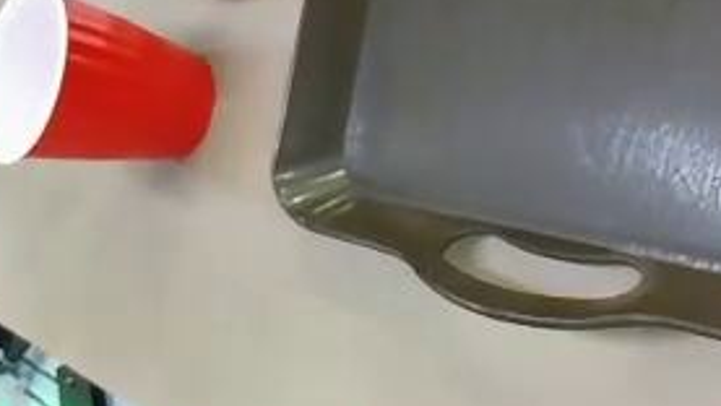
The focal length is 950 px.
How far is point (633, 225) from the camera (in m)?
0.33
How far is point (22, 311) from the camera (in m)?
0.68
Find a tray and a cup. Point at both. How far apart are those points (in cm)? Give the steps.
Tray: pixel (625, 22), depth: about 34.1 cm
Cup: pixel (76, 84), depth: about 45.7 cm
Difference in the image plane: about 23.4 cm
Depth difference = 45.7 - 34.1 = 11.6 cm
Straight-line distance = sqrt(difference in the image plane^2 + depth difference^2) = sqrt(23.4^2 + 11.6^2) = 26.1 cm
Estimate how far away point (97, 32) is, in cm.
47.1
